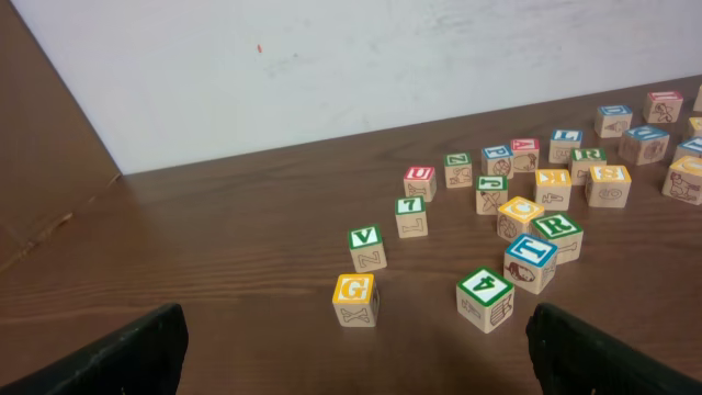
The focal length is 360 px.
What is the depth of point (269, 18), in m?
0.53
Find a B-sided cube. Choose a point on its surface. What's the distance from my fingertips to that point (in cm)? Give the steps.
Where the fingertips would meet: at (349, 324), depth ≈ 9.5 cm
B-sided cube: at (484, 290), depth ≈ 25.6 cm
Forward = object depth - fingertip depth = 25.6 - 9.5 = 16.1 cm
Right of the fingertips ≈ 9.5 cm
Down from the fingertips ≈ 3.3 cm
Straight-line distance = √(forward² + right² + down²) = √(16.1² + 9.5² + 3.3²) = 19.0 cm
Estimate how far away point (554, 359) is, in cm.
8.0
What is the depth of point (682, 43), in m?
0.52
